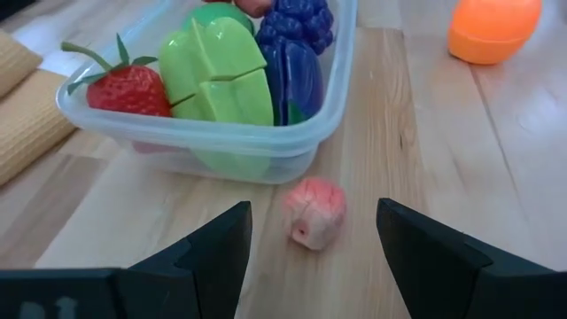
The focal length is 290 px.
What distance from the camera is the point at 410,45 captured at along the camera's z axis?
0.765 ft

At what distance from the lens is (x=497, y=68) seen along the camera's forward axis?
208mm

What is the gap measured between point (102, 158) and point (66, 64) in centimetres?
13.0

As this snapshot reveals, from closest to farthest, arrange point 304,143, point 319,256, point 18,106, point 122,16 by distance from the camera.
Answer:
1. point 304,143
2. point 319,256
3. point 18,106
4. point 122,16

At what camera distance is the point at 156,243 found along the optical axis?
133 mm

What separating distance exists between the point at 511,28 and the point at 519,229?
0.441 feet

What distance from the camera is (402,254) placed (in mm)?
86

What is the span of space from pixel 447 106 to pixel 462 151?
38mm

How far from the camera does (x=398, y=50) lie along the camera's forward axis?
0.230 m

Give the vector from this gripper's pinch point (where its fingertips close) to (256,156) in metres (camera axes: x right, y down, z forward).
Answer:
(-0.023, -0.022, 0.010)

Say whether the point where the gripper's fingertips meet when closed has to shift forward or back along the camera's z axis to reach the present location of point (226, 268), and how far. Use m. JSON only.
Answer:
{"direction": "back", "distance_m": 0.034}

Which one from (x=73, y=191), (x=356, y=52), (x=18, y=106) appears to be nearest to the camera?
(x=73, y=191)

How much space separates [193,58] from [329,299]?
0.116 meters

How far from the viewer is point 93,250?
0.433ft

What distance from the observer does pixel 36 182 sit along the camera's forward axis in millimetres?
159

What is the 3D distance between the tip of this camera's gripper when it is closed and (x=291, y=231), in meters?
0.019

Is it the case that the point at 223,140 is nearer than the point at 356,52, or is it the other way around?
the point at 223,140

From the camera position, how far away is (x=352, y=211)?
0.139m

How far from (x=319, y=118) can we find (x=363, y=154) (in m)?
0.066

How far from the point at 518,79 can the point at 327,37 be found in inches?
5.39

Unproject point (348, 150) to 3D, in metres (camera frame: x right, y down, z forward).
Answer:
(0.036, -0.007, 0.165)

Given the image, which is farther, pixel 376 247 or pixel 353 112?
pixel 353 112

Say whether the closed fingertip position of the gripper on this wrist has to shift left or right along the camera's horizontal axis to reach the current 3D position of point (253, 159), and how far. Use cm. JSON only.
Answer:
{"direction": "left", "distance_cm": 2.4}

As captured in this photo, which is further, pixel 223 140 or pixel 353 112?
pixel 353 112

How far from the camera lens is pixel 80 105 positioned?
4.49 inches

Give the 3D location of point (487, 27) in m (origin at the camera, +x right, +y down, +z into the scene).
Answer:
(0.132, -0.089, 0.187)

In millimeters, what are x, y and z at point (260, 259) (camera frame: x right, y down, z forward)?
(-11, 42, 126)
